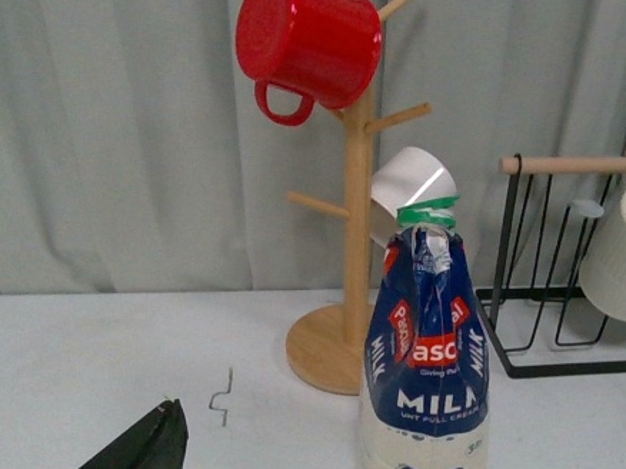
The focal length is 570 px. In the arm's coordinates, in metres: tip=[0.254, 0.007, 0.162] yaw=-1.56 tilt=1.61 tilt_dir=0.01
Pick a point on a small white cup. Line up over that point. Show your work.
Small white cup: pixel (412, 178)
Where the gripper would land: below the picture
Error right in the picture ≈ 0.041 m
Error up in the picture ≈ 0.373 m
Picture right, in the arm's axes = (cos(yaw), sin(yaw)) = (cos(-1.56), sin(-1.56)) = (0.011, -1.000)
Picture up, in the arm's axes = (-sin(yaw), cos(yaw)) = (1.000, 0.011)
Move = error right * picture right + error up * picture up = 0.041 * (0.011, -1.000) + 0.373 * (1.000, 0.011) = (0.373, -0.037) m
Target = tip + move = (0.254, 0.007) + (0.373, -0.037) = (0.627, -0.030) m
Distance to move = sqrt(0.373^2 + (-0.037)^2) = 0.375 m
Lined up already (within 0.02 m)? 0.375 >= 0.02, so no
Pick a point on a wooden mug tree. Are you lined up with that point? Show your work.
Wooden mug tree: pixel (323, 345)
Where the gripper would land: below the picture
Error right in the picture ≈ -0.029 m
Error up in the picture ≈ 0.352 m
Picture right, in the arm's axes = (cos(yaw), sin(yaw)) = (cos(-1.56), sin(-1.56)) = (0.011, -1.000)
Picture up, in the arm's axes = (-sin(yaw), cos(yaw)) = (1.000, 0.011)
Move = error right * picture right + error up * picture up = -0.029 * (0.011, -1.000) + 0.352 * (1.000, 0.011) = (0.352, 0.033) m
Target = tip + move = (0.254, 0.007) + (0.352, 0.033) = (0.606, 0.040) m
Distance to move = sqrt(0.352^2 + 0.033^2) = 0.354 m
Lined up (within 0.02 m)? 0.354 >= 0.02, so no
